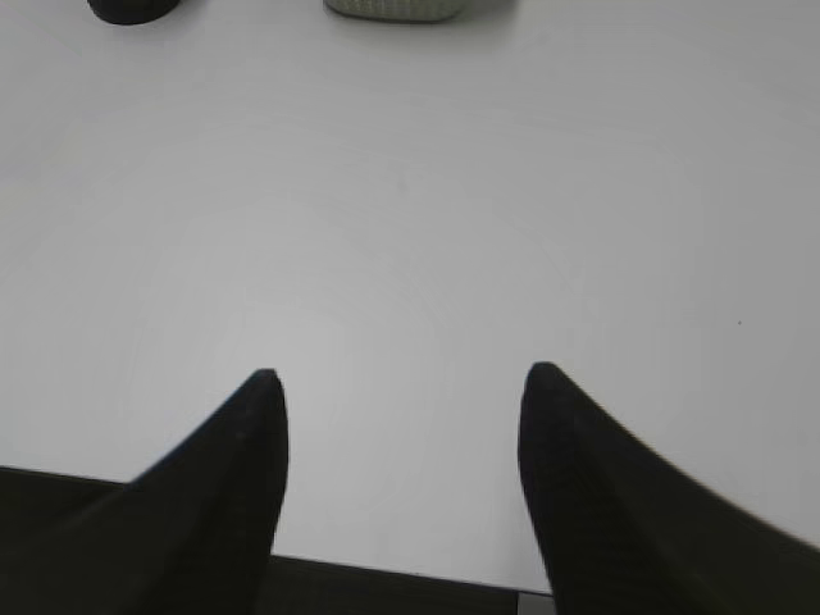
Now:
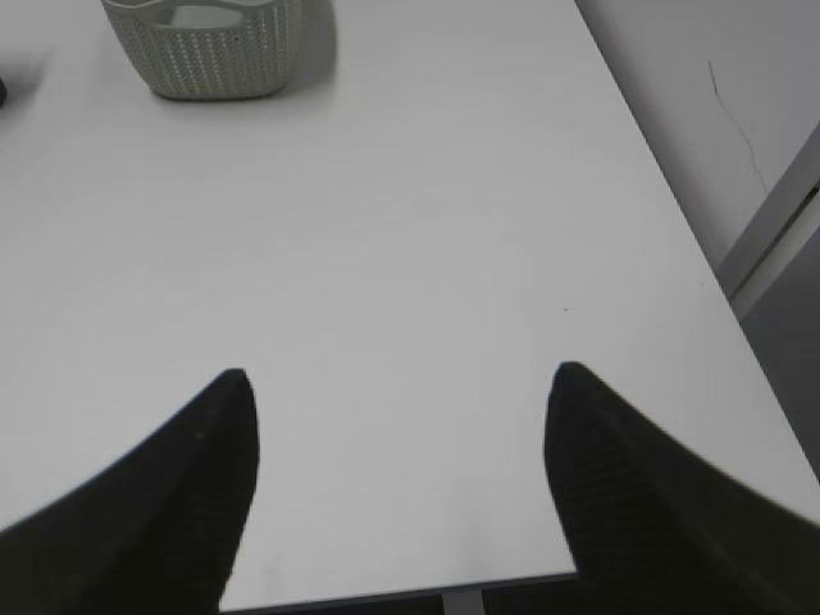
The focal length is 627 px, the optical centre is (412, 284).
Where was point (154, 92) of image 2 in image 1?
[327, 6]
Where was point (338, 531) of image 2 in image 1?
[454, 511]
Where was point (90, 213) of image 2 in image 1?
[253, 131]
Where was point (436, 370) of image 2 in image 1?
[578, 364]
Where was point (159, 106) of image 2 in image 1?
[331, 22]
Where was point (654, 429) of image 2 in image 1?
on the gripper
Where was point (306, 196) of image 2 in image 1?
[468, 144]
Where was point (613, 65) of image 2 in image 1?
out of view
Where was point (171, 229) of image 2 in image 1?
[327, 161]
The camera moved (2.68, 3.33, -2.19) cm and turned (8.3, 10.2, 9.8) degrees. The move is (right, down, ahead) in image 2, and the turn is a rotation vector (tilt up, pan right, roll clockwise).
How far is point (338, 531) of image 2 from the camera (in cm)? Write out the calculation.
Same point in image 1: (454, 511)
Lens distortion: small
Corrected for the turn = (454, 511) rotated by (-8.3, -10.2, -9.8) degrees = (390, 618)
Parallax in y = 618 - 531 = 87 px
Pixels from centre = 618 - 284 = 334 px
Depth = (focal length * move down - pixels from centre * move ahead) / parallax = (627 * 3.33 - 334 * (-2.19)) / 87 = (2087.91 - (-731.46)) / 87 = 2819.37 / 87 = 32.4 cm
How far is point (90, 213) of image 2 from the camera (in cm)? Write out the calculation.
Same point in image 1: (253, 131)
Lens distortion: small
Corrected for the turn = (253, 131) rotated by (-8.3, -10.2, -9.8) degrees = (115, 258)
Parallax in y = 258 - 213 = 45 px
Pixels from centre = 258 - 284 = -26 px
Depth = (focal length * move down - pixels from centre * move ahead) / parallax = (627 * 3.33 - (-26) * (-2.19)) / 45 = (2087.91 - 56.94) / 45 = 2030.97 / 45 = 45.1 cm
